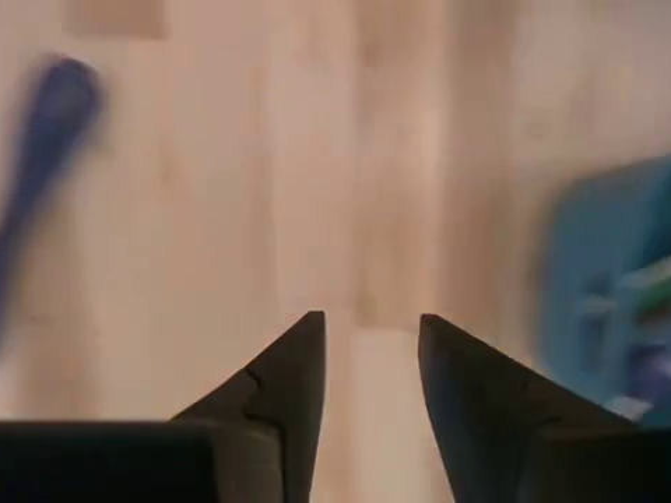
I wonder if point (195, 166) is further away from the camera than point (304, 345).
yes
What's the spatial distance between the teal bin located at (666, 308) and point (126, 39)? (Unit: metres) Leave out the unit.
0.284
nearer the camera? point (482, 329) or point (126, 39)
point (126, 39)
